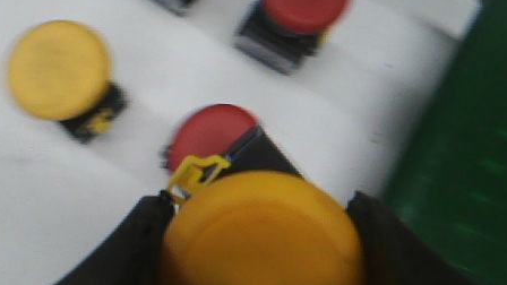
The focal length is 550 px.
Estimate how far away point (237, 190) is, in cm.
10.6
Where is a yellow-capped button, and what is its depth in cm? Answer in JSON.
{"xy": [263, 275], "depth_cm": 10.1}
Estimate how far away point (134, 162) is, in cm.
27.5
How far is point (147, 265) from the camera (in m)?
0.102
